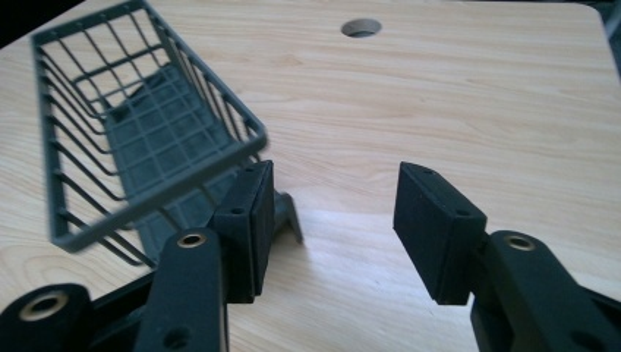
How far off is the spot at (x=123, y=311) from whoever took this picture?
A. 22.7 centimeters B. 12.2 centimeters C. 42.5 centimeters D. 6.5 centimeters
D

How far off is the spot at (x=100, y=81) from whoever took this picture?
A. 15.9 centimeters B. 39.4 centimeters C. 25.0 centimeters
B

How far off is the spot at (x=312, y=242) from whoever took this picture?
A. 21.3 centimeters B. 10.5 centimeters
A

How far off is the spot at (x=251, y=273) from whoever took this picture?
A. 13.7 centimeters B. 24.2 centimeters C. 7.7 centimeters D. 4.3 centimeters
C

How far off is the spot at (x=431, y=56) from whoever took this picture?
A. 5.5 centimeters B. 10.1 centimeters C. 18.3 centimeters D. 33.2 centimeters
D

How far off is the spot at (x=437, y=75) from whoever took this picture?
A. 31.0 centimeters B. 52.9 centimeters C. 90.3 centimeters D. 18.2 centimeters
A

